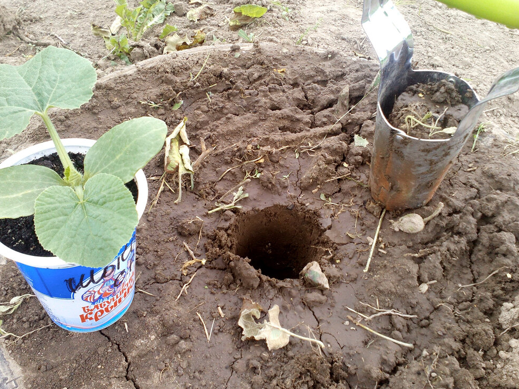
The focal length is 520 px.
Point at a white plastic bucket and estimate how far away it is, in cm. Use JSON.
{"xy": [75, 281], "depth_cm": 29.6}
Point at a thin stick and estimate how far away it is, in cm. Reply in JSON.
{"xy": [382, 313], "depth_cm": 35.5}
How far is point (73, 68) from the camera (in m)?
0.307
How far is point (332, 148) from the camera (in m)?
0.445
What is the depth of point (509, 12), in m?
0.269
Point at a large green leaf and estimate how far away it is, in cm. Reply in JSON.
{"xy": [26, 94], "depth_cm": 30.0}
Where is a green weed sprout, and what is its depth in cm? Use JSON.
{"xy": [41, 189], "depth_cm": 29.5}
